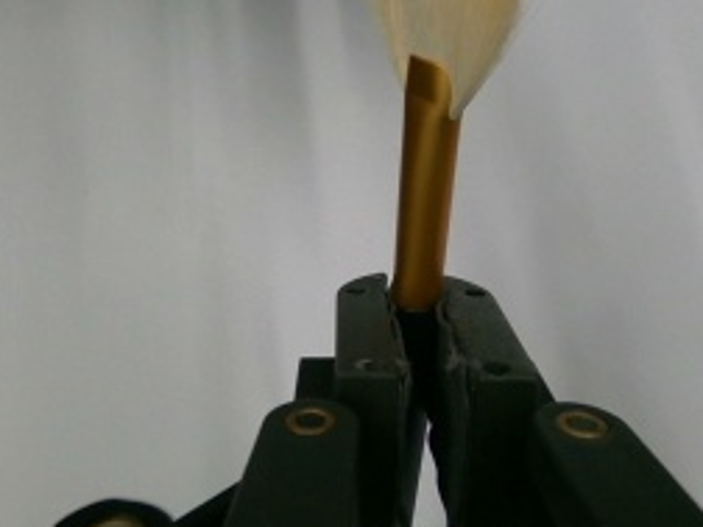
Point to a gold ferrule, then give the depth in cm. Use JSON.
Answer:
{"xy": [428, 210], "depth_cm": 9.2}

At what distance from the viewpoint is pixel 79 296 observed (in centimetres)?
22.5

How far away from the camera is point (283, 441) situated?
0.069m

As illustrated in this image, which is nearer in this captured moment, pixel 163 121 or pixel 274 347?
pixel 274 347

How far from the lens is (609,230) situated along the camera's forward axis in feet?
0.739

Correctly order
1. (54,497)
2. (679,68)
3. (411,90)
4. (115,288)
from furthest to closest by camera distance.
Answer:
(679,68)
(115,288)
(54,497)
(411,90)

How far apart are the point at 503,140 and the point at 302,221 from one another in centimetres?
8.5

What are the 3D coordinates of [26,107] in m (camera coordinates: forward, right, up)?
(0.251, -0.135, 0.065)

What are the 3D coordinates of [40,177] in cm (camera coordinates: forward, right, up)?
(24.1, -12.4, 3.4)

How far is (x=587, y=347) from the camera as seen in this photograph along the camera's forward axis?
0.212 m

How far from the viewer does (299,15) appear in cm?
25.9

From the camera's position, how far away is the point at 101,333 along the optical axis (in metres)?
0.220

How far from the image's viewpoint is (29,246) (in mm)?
232

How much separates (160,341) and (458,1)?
0.172 metres

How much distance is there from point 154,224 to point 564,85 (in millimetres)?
171

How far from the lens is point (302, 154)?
239 mm

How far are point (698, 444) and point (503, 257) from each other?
0.295ft

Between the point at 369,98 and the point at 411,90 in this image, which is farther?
the point at 369,98
